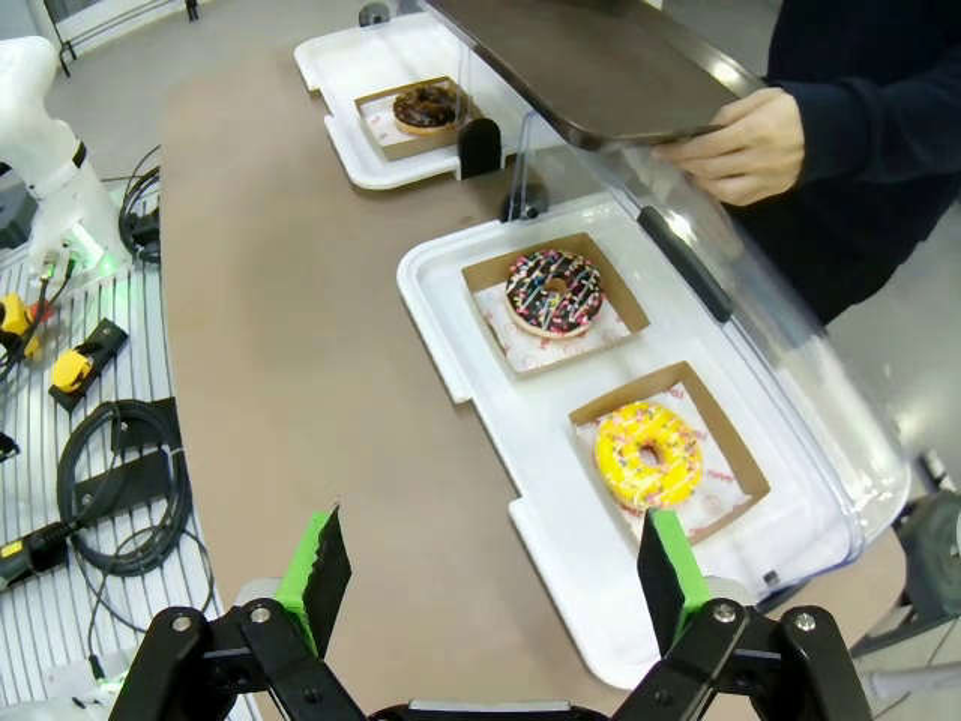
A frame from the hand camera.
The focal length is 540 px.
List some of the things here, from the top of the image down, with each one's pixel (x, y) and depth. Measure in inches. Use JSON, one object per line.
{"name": "white plastic tray", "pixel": [346, 66], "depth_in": 30.2}
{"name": "chocolate donut", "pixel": [419, 110], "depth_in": 25.9}
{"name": "brown cardboard box", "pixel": [416, 144], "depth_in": 25.1}
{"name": "brown cardboard box", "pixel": [494, 271], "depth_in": 21.0}
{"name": "chocolate donut with sprinkles", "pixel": [550, 293], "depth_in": 19.9}
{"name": "yellow emergency stop button", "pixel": [69, 371], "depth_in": 24.4}
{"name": "yellow frosted donut", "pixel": [646, 455], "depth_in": 17.1}
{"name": "clear plastic cover", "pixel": [850, 466], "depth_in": 10.8}
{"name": "brown cardboard box", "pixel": [748, 475], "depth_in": 17.0}
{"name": "white plastic tray", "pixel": [586, 561], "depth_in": 16.2}

